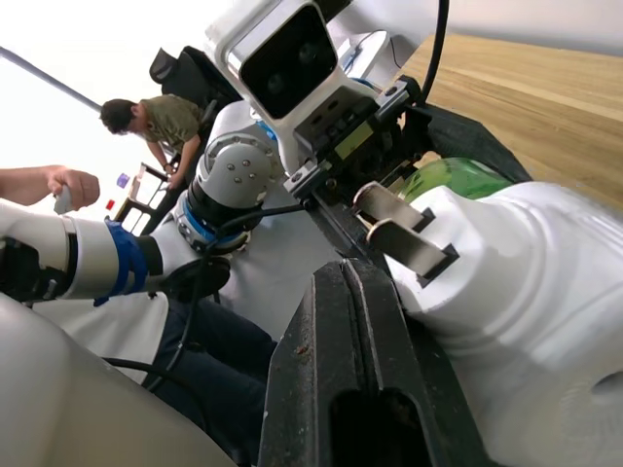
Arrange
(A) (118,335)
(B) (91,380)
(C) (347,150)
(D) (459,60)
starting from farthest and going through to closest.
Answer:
(A) (118,335), (D) (459,60), (B) (91,380), (C) (347,150)

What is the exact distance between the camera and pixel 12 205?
271 millimetres

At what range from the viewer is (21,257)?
0.816 feet

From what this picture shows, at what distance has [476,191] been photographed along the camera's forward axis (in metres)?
0.111

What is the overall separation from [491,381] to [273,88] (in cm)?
13.0

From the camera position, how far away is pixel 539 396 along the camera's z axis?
6.4 centimetres

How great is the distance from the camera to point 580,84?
355mm

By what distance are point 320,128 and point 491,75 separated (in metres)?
0.386

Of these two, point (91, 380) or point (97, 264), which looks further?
point (97, 264)

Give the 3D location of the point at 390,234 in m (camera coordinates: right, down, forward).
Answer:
(0.015, 0.000, 0.071)

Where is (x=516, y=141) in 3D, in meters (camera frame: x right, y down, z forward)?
(0.209, -0.093, 0.384)

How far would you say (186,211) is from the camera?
31.9 cm

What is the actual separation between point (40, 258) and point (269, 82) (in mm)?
218

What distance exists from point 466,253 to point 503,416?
31 millimetres

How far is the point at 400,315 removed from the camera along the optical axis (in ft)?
0.223

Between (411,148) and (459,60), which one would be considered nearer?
(411,148)

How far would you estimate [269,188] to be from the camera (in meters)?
0.293

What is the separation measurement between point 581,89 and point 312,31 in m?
0.334

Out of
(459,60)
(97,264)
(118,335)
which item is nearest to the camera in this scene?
(97,264)

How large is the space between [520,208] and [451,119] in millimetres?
84

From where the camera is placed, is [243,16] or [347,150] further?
[347,150]

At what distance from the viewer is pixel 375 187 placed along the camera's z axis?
0.257 ft

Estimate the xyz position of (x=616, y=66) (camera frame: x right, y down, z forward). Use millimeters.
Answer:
(273, -149, 335)
